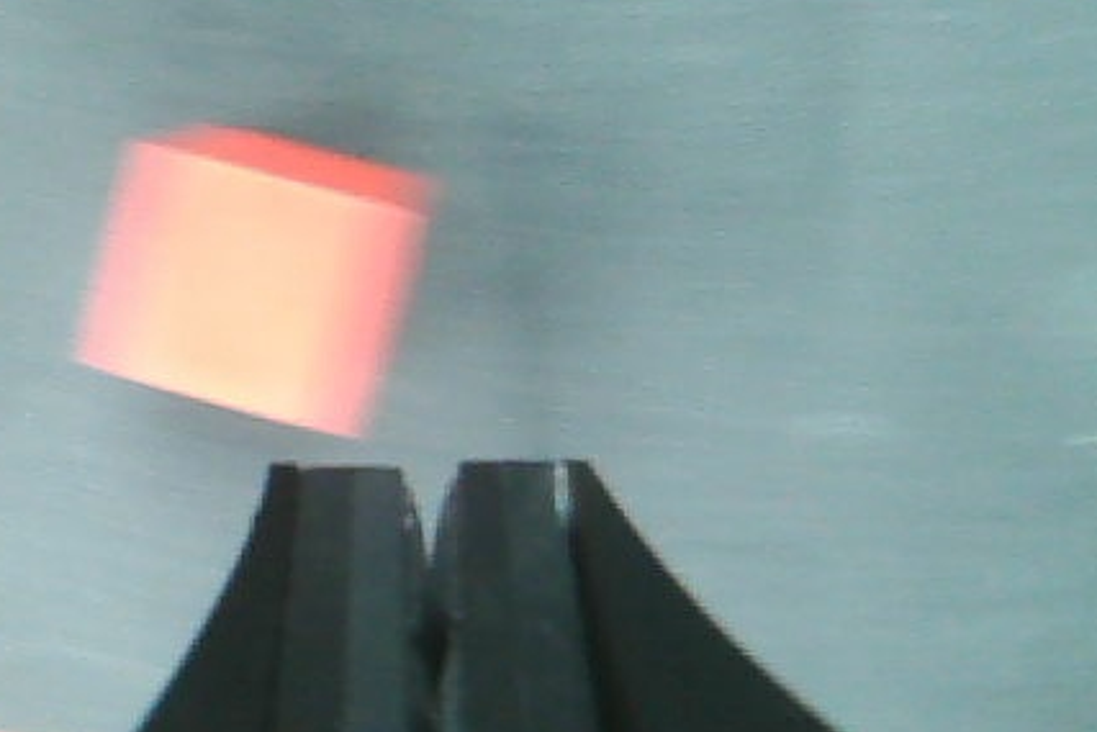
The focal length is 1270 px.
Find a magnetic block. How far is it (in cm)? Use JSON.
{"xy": [258, 250], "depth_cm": 18.0}
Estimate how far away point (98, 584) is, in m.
0.228
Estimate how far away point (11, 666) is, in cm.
23.3
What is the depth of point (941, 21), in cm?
19.3
